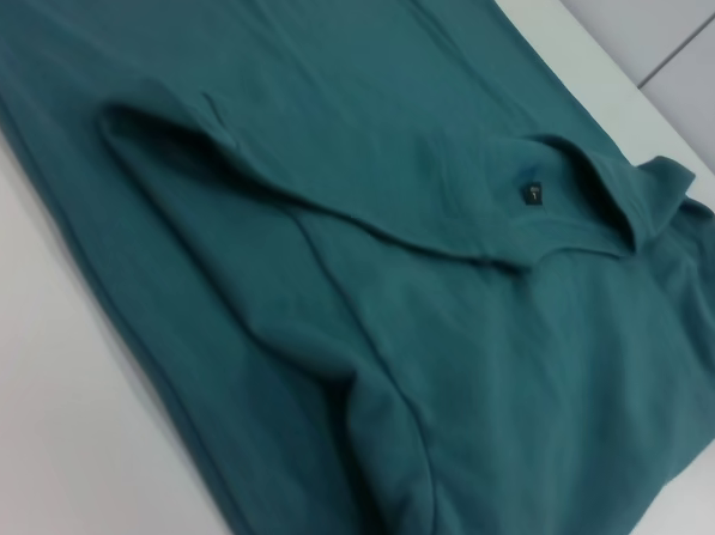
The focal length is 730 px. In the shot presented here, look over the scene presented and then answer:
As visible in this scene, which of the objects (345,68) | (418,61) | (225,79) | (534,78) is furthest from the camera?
(534,78)

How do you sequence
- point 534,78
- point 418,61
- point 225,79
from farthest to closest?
point 534,78 > point 418,61 > point 225,79

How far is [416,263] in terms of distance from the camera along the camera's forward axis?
328 millimetres

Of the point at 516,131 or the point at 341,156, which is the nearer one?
the point at 341,156

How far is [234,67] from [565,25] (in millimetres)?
610

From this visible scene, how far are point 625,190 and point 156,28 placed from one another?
0.34 m

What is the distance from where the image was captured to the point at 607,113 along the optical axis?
2.341ft

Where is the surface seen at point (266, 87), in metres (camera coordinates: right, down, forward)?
(-0.043, -0.084, 0.345)

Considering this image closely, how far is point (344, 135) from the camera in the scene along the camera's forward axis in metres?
0.36

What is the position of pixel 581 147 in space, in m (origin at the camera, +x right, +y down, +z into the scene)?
(0.152, -0.081, 0.504)

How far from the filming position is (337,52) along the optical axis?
0.41m

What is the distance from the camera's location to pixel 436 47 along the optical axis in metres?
0.52

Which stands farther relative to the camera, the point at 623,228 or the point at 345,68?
the point at 623,228

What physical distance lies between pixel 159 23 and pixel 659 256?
37.1 cm

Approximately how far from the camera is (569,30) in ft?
2.75

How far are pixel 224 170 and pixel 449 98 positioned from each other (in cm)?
23.4

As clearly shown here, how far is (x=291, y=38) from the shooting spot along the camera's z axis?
391mm

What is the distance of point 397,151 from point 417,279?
0.302ft

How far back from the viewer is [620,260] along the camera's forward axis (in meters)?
0.48

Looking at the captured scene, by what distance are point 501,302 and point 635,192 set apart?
0.749 ft

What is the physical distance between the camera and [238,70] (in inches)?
13.39

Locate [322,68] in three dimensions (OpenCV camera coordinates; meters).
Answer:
(-0.019, -0.106, 0.392)
